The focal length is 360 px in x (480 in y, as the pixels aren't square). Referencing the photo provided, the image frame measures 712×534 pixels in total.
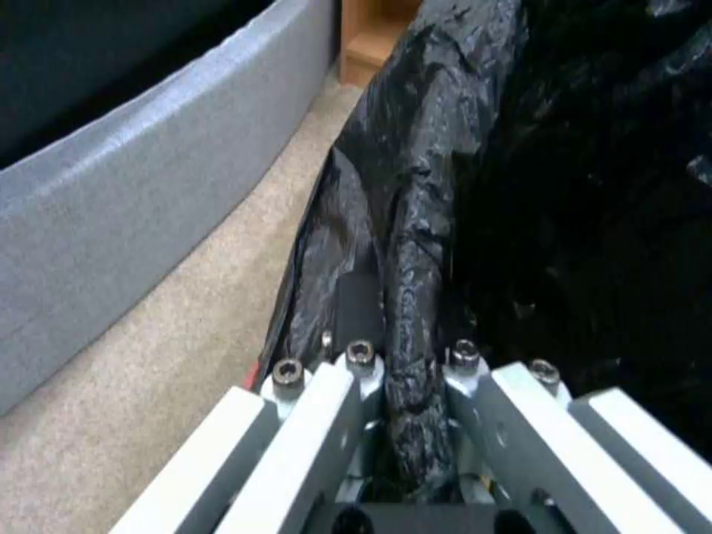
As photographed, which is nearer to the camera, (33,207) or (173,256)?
(33,207)

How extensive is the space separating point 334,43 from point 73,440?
711 millimetres

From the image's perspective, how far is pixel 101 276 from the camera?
43.6 cm

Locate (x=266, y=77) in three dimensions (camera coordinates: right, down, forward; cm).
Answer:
(-14.3, -22.6, 58.1)

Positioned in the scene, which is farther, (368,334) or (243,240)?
(243,240)

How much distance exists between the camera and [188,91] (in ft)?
1.506

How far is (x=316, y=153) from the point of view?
69.2 cm

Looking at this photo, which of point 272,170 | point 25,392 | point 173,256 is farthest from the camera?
point 272,170

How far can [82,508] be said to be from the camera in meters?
0.365

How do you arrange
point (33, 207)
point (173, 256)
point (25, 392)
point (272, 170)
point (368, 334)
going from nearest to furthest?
1. point (368, 334)
2. point (33, 207)
3. point (25, 392)
4. point (173, 256)
5. point (272, 170)

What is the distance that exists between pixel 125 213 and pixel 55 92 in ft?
0.374

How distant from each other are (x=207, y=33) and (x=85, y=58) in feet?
0.533

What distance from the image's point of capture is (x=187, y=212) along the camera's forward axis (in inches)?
20.14

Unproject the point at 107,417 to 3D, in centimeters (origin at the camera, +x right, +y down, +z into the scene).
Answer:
(-28.7, 13.1, 41.5)

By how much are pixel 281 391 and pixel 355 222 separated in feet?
0.198

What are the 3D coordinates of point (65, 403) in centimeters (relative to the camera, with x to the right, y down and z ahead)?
(-33.8, 12.0, 41.9)

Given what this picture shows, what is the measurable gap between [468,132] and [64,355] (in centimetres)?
51.3

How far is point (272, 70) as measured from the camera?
1.934 ft

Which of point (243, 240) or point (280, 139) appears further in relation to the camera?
point (280, 139)

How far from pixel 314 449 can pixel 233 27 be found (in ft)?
1.877

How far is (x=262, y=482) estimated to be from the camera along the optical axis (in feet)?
0.206

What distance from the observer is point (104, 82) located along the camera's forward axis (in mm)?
395

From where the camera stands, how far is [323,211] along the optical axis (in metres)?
0.146
